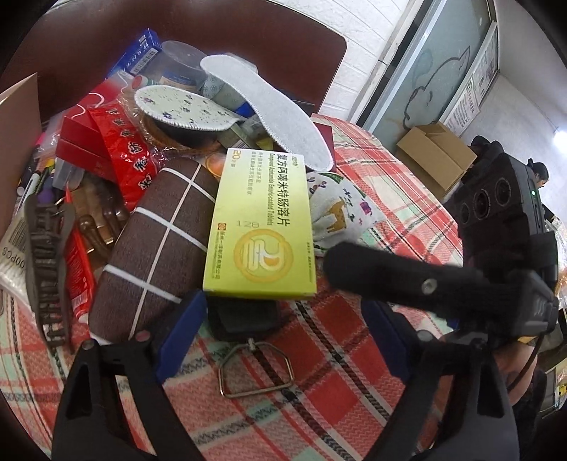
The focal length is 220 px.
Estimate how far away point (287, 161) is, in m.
0.172
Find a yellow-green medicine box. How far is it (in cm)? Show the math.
Position in the image: (260, 240)
Edges: (212, 221), (311, 226)
Size in the image = sqrt((311 - 212)**2 + (226 - 221)**2) = 99 px
Physical size ~ 6.4 cm
Distance from the camera = focal length * physical size / size in the image = 220 * 6.4 / 99 = 14.2 cm
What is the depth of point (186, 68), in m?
0.182
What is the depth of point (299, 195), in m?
0.156
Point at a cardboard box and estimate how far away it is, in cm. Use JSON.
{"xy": [436, 156], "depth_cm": 83.5}
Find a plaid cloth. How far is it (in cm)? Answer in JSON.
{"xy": [339, 404], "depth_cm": 11.9}
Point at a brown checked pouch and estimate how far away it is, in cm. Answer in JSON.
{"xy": [156, 261], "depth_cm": 10.5}
